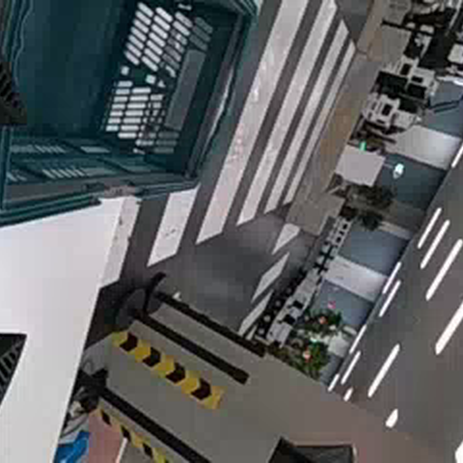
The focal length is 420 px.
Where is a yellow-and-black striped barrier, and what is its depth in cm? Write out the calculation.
Position in the image: (163, 365)
Endpoints: (114, 335), (218, 401)
Apparent size = √((218 − 114)² + (401 − 335)²) = 123 px
Real size ≈ 79.5 cm
Distance from the camera = focal length × real size ÷ apparent size = 420 × 79.5 ÷ 123 = 271.5 cm
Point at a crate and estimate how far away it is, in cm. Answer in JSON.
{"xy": [126, 62], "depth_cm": 49.2}
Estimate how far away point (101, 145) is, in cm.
50.2
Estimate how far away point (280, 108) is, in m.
3.79
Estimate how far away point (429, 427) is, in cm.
466.5
